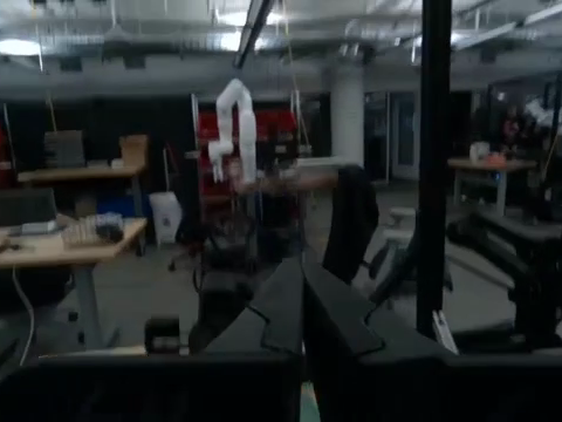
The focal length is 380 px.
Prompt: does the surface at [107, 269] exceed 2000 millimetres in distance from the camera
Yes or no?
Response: Yes

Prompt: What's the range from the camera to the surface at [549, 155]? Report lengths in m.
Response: I'd say 3.805 metres.

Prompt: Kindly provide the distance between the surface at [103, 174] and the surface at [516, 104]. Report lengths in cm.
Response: roughly 457.7 centimetres

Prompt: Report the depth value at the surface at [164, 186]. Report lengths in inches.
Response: Close to 171.5 inches.

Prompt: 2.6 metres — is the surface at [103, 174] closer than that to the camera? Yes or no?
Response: No

